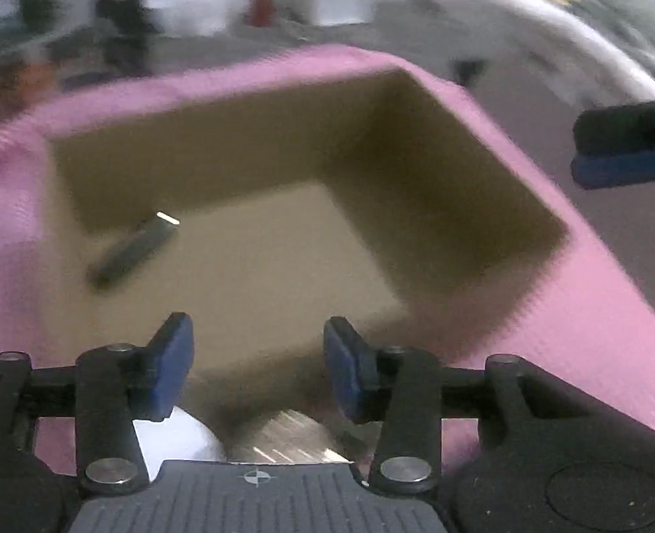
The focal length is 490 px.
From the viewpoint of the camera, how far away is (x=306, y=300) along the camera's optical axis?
1.241 feet

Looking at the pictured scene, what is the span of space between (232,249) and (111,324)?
0.116m

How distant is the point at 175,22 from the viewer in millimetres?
1568

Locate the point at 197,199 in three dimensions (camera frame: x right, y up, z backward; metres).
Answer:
(-0.110, 0.057, -0.412)

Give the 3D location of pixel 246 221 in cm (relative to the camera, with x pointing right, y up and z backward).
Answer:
(-6.9, 3.9, -42.3)

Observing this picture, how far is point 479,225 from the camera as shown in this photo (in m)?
0.377

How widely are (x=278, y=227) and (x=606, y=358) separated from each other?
0.304 meters

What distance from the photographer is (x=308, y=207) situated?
0.440 m

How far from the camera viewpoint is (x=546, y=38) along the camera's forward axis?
0.670m

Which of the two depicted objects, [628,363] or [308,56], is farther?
[308,56]

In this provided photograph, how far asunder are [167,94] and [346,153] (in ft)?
0.707

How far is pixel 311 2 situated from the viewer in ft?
5.344

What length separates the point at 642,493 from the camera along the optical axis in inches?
2.15

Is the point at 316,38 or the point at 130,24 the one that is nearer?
the point at 130,24

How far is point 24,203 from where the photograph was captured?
1.318ft

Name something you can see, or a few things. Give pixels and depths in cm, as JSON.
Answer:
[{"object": "cardboard box", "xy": [477, 145], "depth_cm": 35.0}, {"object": "dark cylinder", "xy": [132, 251], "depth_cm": 36.6}]

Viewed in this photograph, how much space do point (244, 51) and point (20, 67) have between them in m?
0.794

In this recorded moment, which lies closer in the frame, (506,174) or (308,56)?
(506,174)
